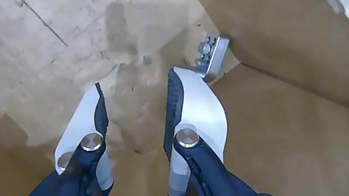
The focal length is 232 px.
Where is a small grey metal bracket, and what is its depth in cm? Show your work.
Pixel: (211, 54)
Endpoints: (199, 54), (222, 61)
Apparent size = √((222 − 199)² + (61 − 54)²) = 24 px
Actual size ≈ 2.3 cm
Distance from the camera = focal length × actual size ÷ apparent size = 232 × 2.3 ÷ 24 = 22.2 cm
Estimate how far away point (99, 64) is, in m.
0.205
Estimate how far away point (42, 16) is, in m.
0.185
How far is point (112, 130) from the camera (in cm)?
22.2
